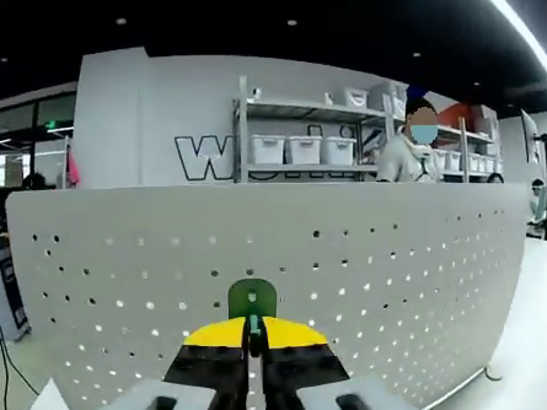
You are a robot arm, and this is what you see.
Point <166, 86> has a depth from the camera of 239.5 cm.
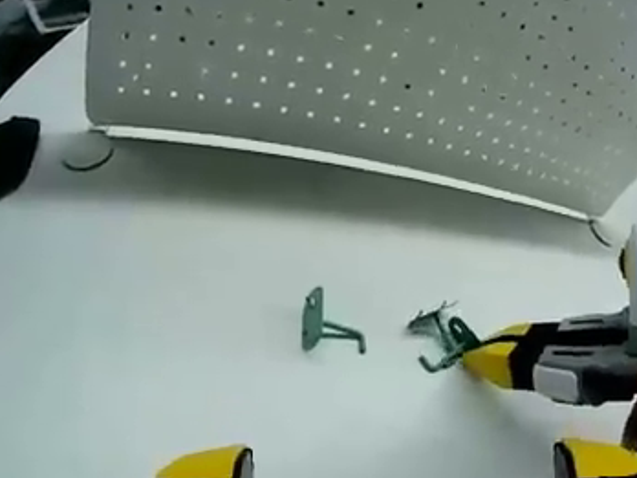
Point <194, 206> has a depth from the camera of 30.1 cm.
